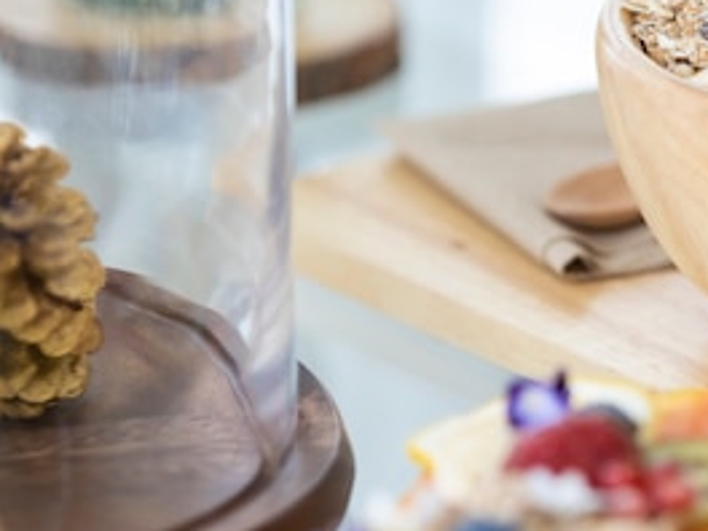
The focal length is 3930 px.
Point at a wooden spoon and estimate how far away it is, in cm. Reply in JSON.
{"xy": [594, 199], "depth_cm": 108.0}
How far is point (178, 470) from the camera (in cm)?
90.9
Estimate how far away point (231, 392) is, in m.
0.95
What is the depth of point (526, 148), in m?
1.12
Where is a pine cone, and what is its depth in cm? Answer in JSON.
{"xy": [6, 277], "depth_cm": 91.4}
